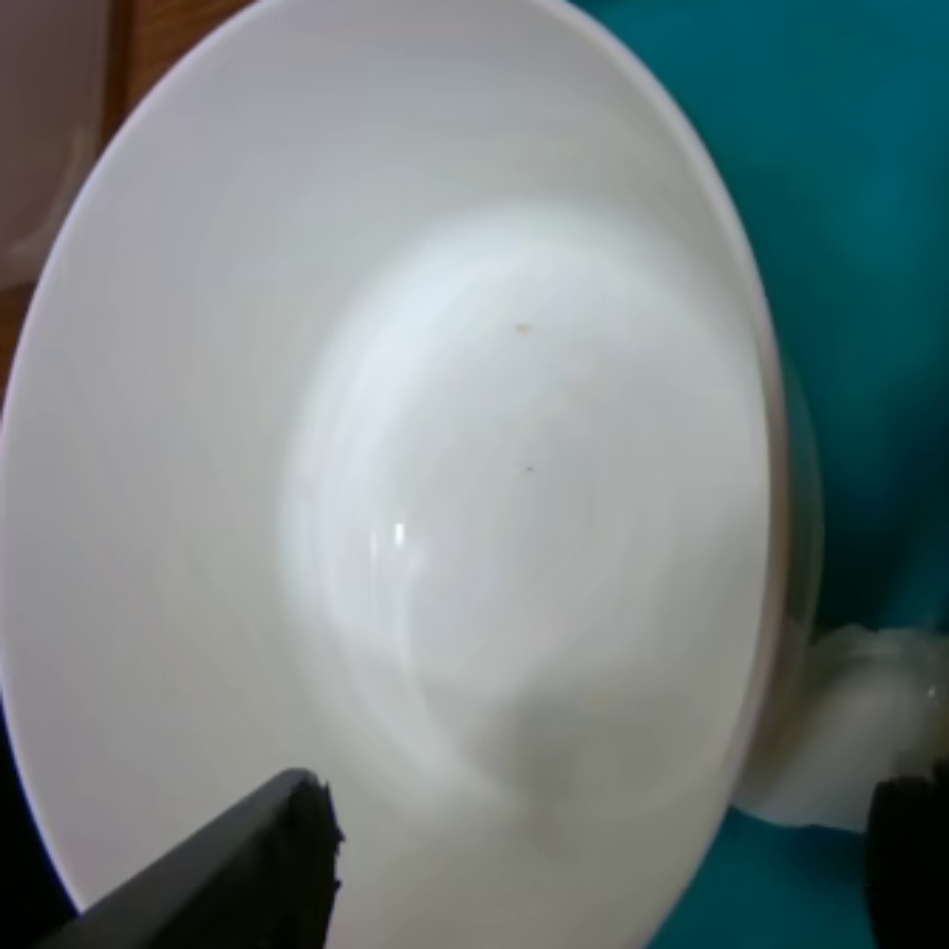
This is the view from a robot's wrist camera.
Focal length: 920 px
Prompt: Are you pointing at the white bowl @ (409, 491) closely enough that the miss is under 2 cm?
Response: No

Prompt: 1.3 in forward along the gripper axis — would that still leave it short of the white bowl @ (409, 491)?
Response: Yes

